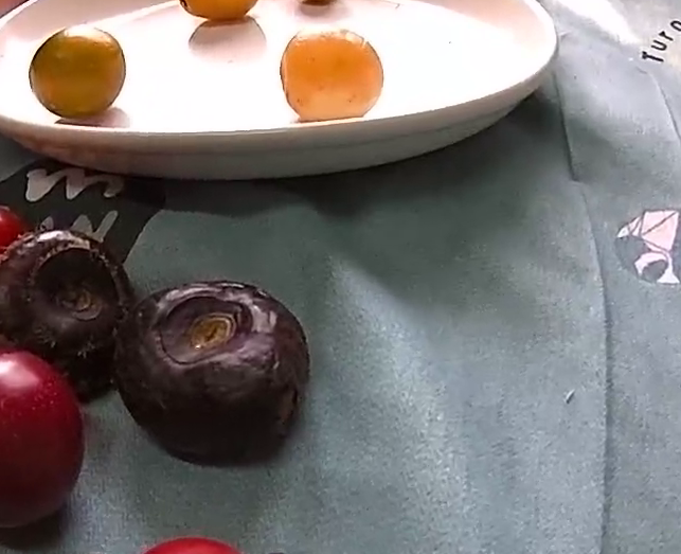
From where the picture was taken, the spot at pixel (351, 507) is about 129 millimeters away.
The straight-line distance between the spot at pixel (220, 292) and the spot at pixel (434, 256) is 67 millimeters.
Along the camera's viewing axis, the spot at pixel (220, 292) is 155 millimeters out.
The spot at pixel (180, 63) has a depth from the camera of 285 millimeters.
Between the spot at pixel (478, 29) and the spot at pixel (434, 256), the nearer to the camera turns out to be the spot at pixel (434, 256).
